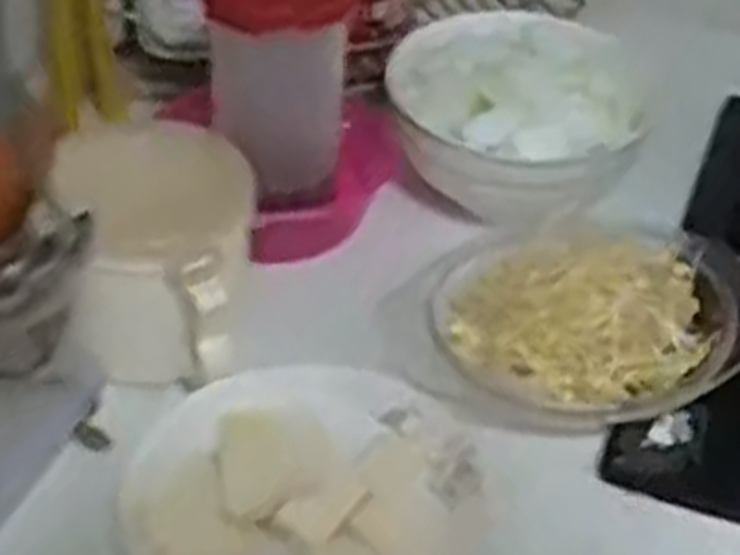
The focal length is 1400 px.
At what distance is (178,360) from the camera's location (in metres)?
0.76

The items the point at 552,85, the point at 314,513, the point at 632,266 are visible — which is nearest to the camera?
the point at 314,513

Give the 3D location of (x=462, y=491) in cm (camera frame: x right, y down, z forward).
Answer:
(4.8, 11.1, 72.1)

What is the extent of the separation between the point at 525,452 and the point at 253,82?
0.855ft

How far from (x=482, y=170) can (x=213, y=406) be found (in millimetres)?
237

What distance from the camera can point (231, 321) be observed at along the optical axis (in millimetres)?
734

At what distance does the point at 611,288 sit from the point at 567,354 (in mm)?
45

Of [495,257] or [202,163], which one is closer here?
[202,163]

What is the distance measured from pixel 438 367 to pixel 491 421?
0.04 m

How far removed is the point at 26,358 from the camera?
0.71m

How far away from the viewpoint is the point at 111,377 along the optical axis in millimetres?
769

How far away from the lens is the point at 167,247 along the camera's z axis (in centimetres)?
74.2

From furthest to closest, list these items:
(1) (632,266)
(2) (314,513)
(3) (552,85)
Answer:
1. (3) (552,85)
2. (1) (632,266)
3. (2) (314,513)

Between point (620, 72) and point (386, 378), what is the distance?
277 mm

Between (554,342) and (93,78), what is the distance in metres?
0.37

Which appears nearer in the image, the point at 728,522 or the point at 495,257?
the point at 728,522

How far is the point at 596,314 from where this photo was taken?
777mm

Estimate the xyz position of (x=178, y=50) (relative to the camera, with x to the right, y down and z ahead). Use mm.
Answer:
(-134, -159, 995)

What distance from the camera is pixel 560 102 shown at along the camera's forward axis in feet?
2.90

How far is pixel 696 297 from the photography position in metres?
0.83

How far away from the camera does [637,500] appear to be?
74.0 centimetres

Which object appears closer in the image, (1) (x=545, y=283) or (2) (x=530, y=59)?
(1) (x=545, y=283)

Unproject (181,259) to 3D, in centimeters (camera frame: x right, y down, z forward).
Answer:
(-9.8, -1.0, 74.0)
